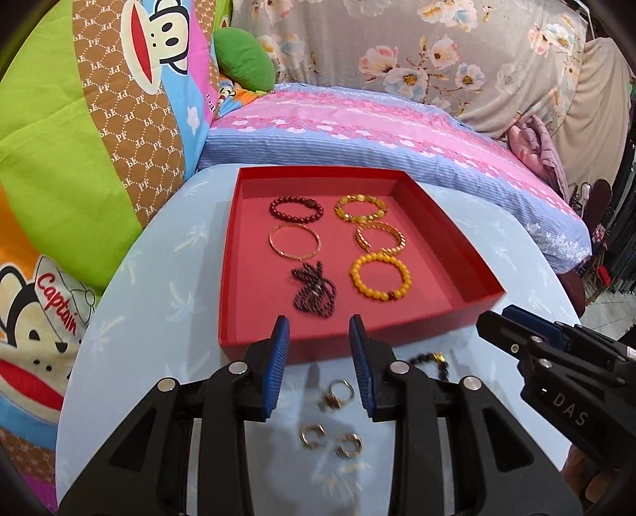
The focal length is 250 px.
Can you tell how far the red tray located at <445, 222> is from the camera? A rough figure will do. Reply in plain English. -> The scene depth at the red tray located at <445, 222> is 0.26 meters.
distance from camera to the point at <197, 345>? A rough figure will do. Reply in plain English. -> The point at <197, 345> has a depth from the camera of 0.17 meters.
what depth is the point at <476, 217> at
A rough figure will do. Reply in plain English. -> The camera sees the point at <476, 217> at a depth of 0.36 meters.
